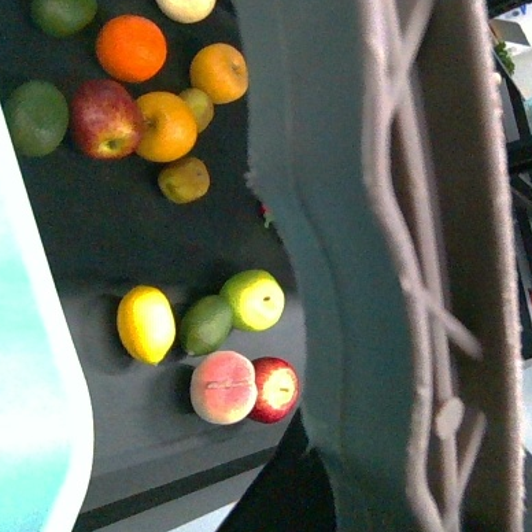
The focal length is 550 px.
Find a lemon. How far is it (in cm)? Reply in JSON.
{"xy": [144, 318], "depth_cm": 55.1}
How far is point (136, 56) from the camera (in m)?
0.610
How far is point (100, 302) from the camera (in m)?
0.558
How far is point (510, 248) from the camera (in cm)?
6.6
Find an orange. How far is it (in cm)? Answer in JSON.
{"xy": [132, 45], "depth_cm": 60.5}
